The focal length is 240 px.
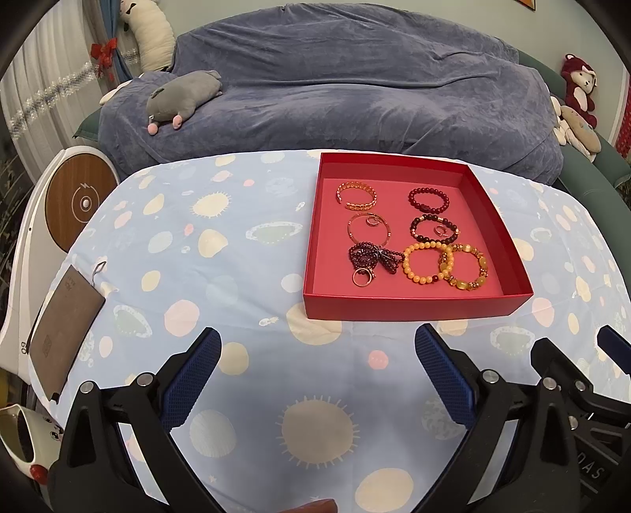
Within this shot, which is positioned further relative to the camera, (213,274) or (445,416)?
(213,274)

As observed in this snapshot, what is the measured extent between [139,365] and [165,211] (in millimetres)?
262

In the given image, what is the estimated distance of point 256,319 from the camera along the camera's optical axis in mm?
237

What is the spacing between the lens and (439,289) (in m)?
0.25

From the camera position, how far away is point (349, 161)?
34.9cm

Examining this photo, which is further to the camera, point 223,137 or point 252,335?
point 223,137

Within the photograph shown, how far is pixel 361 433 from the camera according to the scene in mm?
165

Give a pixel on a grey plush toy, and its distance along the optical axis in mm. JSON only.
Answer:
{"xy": [183, 97], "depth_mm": 743}

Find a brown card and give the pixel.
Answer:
[65,324]

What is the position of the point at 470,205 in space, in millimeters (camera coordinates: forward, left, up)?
(320, -241, 80)

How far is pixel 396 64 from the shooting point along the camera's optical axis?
854mm

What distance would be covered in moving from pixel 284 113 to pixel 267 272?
72.2cm

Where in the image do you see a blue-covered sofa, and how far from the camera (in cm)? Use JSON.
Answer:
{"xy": [335, 87], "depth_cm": 86.7}

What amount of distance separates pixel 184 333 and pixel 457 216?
39.1 cm

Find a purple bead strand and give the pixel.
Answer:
(371, 257)

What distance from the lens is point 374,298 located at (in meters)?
0.19

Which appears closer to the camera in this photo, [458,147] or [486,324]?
[486,324]

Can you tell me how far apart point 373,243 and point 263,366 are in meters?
0.19

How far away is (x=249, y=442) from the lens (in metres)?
0.16

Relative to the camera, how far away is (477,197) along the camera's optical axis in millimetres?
298

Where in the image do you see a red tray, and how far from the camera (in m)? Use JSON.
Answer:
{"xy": [414, 306], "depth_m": 0.198}

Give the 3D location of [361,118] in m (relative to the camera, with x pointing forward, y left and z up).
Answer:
(0.738, -0.156, 0.481)
